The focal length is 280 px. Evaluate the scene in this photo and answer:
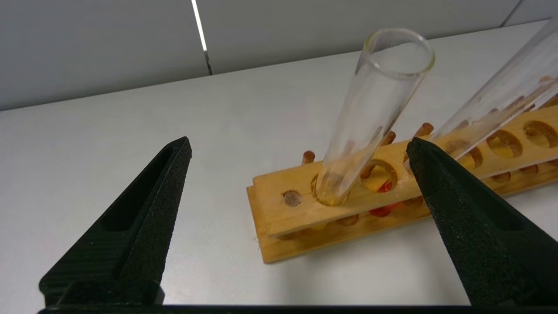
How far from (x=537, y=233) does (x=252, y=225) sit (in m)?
0.198

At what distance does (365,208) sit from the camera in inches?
6.34

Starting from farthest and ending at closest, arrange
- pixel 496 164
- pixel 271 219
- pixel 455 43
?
pixel 455 43, pixel 496 164, pixel 271 219

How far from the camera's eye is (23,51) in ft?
0.873

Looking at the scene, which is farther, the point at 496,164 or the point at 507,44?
the point at 507,44

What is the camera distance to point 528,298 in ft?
0.207

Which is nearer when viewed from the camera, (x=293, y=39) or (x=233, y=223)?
(x=233, y=223)

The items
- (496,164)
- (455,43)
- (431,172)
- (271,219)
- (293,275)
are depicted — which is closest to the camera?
(431,172)

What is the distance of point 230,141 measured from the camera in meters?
0.290

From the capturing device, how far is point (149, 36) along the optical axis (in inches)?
11.49

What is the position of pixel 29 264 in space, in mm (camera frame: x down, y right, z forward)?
(89, -200, 226)

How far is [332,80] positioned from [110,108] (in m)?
0.256

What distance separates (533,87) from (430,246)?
174mm

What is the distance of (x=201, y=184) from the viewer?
0.265 m

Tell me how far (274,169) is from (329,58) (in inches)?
6.90

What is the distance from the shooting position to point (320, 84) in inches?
13.12

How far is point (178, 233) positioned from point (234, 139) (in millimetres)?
106

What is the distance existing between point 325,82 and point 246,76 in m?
0.095

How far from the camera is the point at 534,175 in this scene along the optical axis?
253 mm

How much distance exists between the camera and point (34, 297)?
21.4 centimetres

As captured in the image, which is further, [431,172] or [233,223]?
[233,223]

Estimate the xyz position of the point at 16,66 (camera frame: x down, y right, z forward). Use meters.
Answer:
(-0.087, -0.256, 0.275)

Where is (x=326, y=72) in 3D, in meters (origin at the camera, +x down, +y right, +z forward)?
(-0.101, 0.061, 0.344)
